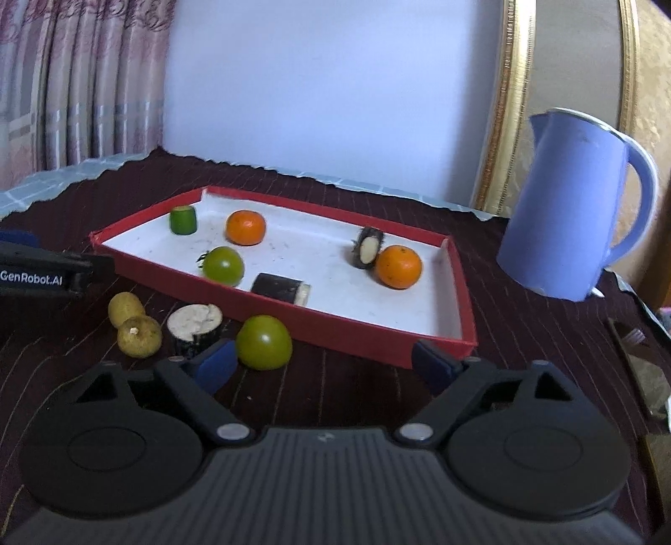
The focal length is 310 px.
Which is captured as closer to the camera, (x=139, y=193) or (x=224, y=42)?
(x=139, y=193)

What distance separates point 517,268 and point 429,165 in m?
0.567

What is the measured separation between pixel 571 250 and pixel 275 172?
558 mm

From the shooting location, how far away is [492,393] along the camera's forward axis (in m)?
0.074

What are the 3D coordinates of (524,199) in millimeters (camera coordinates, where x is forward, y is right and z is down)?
(337, 257, -85)

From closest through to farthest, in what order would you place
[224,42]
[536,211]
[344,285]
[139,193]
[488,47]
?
[344,285] < [536,211] < [139,193] < [488,47] < [224,42]

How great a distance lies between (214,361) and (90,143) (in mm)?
1167

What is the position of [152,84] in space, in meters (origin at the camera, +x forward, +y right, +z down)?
(0.999, -0.719, -0.760)

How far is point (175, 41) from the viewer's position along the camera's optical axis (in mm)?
930

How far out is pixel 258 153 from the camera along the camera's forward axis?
3.309ft

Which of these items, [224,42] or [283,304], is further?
[224,42]

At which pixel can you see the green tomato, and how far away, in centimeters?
(263, 342), 17.0 centimeters

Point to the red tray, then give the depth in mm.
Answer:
[391, 345], 184 mm

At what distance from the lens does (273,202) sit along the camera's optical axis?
37.2cm

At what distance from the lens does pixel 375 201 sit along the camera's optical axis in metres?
0.533

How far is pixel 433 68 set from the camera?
2.308 feet

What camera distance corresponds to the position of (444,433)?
56mm

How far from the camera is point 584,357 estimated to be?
20.9 cm

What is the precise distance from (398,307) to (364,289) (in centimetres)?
3.5
